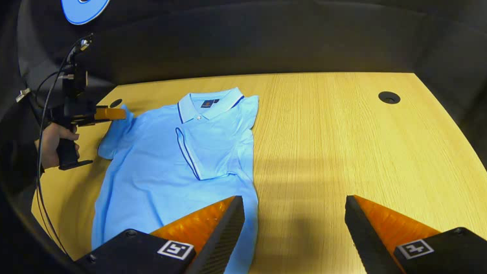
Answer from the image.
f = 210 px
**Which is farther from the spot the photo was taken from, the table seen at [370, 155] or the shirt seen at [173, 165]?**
the shirt

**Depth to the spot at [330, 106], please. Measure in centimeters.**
around 40.5 centimeters

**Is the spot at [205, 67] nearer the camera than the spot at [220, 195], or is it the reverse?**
the spot at [220, 195]

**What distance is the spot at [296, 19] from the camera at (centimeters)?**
around 38.4 centimeters

